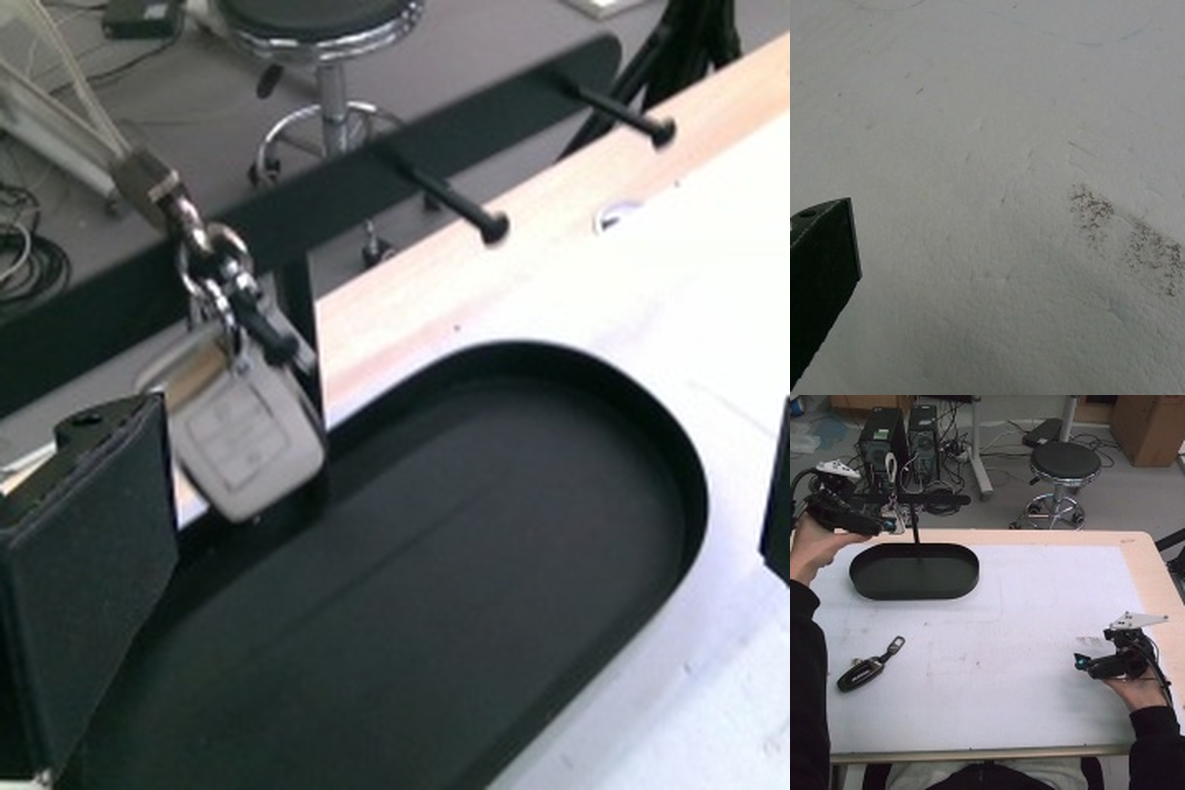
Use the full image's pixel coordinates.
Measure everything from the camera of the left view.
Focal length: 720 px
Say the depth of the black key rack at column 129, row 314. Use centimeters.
16.9 cm.
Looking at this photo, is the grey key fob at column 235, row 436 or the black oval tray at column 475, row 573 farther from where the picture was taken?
The black oval tray.
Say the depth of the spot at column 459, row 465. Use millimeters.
352 mm.
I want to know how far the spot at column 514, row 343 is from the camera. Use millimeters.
372 mm.
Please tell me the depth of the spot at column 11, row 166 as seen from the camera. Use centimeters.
160.0 cm.
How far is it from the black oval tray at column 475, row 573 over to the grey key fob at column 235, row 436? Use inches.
6.4 in.
